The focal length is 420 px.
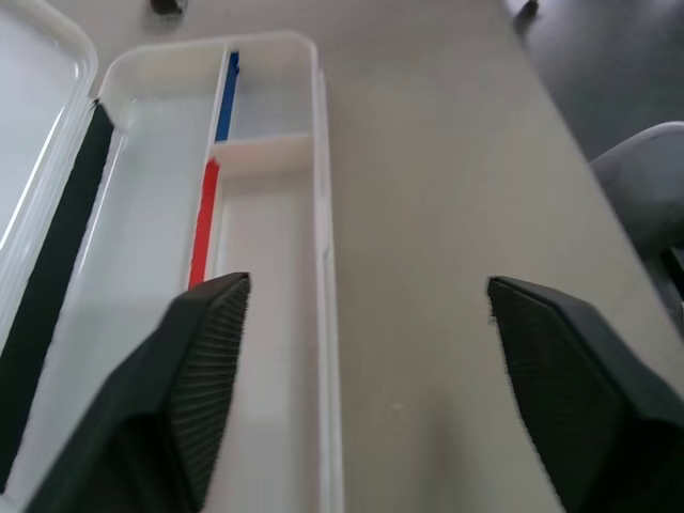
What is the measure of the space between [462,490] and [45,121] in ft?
0.526

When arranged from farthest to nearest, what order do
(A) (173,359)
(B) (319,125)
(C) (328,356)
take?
1. (B) (319,125)
2. (C) (328,356)
3. (A) (173,359)

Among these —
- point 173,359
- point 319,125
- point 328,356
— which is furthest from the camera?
point 319,125

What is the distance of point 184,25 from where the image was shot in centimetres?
20.7

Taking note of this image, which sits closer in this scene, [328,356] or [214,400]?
[214,400]

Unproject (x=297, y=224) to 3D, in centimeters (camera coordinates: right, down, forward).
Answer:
(-1.5, -1.1, 14.2)

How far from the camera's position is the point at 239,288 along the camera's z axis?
0.319ft

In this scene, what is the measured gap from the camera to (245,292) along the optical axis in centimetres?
10.3

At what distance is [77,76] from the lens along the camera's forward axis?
14.8 centimetres

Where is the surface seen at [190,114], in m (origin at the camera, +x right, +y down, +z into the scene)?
(-0.062, -0.059, 0.173)

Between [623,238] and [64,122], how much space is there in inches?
7.33

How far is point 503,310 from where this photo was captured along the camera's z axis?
9.4 cm

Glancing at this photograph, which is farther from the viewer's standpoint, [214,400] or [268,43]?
[268,43]

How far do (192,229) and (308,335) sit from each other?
0.192 ft

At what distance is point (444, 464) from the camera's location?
0.323ft

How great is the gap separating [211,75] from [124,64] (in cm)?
3.5

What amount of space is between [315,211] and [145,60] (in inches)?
4.22

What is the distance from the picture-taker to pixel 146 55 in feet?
0.573

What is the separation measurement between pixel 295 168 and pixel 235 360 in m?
0.082

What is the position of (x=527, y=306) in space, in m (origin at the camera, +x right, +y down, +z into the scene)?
(0.036, 0.009, 0.081)

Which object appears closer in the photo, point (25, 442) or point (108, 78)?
point (25, 442)

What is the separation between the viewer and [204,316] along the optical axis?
71 millimetres

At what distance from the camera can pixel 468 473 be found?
9.6 centimetres
